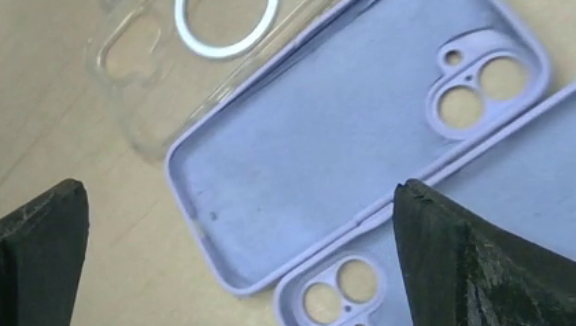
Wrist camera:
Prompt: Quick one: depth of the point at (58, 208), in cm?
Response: I'd estimate 12.3 cm.

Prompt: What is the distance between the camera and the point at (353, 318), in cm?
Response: It's about 23.0 cm away.

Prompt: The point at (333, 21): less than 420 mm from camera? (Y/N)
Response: Y.

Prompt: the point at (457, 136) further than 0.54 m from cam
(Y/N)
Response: N.

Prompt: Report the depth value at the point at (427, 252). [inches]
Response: The point at (427, 252) sits about 5.0 in away.

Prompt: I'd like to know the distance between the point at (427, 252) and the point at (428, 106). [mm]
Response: Roughly 108 mm.

